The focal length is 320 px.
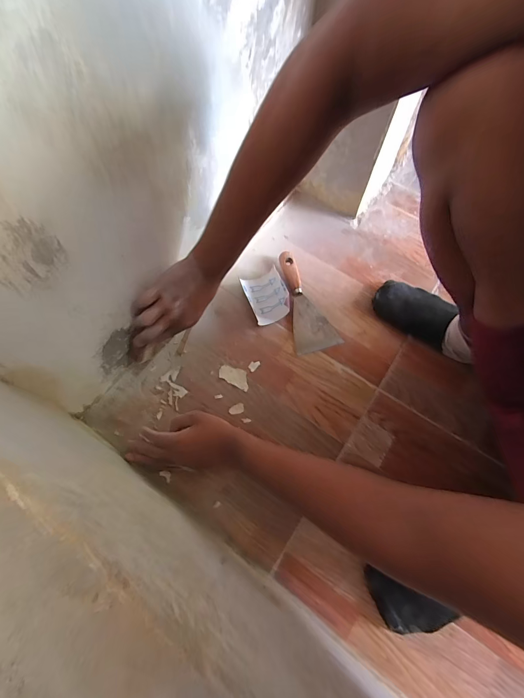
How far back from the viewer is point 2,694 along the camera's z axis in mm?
111

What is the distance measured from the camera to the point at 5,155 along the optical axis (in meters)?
0.231

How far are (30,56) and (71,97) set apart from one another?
0.109 feet

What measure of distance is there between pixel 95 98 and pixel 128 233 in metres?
0.132

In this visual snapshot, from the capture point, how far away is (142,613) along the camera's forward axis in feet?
0.448

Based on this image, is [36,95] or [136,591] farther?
[36,95]

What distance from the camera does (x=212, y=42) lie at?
1.047 feet

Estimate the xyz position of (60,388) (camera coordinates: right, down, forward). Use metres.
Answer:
(-0.271, 0.053, 0.427)

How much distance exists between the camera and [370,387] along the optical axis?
541mm

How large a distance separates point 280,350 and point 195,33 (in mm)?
409

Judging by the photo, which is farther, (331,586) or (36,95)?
(331,586)

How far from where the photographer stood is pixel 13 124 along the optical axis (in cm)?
22.4

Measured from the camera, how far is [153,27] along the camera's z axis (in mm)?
264

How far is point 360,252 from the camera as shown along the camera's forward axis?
0.651 m

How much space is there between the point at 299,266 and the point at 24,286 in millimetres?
460

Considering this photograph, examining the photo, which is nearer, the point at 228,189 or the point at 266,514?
the point at 228,189

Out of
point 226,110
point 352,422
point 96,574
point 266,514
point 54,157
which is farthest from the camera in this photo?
point 352,422

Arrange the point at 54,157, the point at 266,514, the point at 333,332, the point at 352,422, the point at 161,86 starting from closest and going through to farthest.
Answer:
the point at 54,157, the point at 161,86, the point at 266,514, the point at 352,422, the point at 333,332

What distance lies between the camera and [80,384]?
0.460 m

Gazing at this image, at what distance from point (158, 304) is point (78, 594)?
13.66 inches

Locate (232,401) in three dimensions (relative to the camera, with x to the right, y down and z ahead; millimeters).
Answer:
(-48, 86, 519)

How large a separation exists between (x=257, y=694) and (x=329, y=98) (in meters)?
0.400

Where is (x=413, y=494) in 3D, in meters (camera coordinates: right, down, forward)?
(0.130, 0.125, 0.271)
